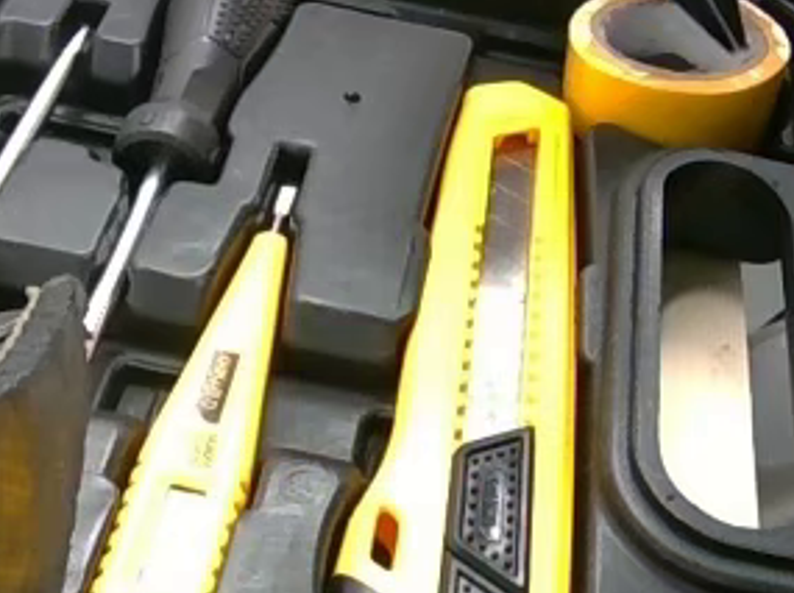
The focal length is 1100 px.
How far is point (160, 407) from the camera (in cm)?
17.5
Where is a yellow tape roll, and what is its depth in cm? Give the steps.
Pixel: (622, 32)
Edges: (568, 50), (777, 83)
Span in the image = √((777 - 568)² + (83 - 50)²) = 212 px
True span ≈ 4.3 cm
Distance = focal length × true span / span in the image = 1100 × 4.3 / 212 = 22.3 cm
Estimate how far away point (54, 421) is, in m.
0.09
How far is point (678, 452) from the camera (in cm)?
19.4
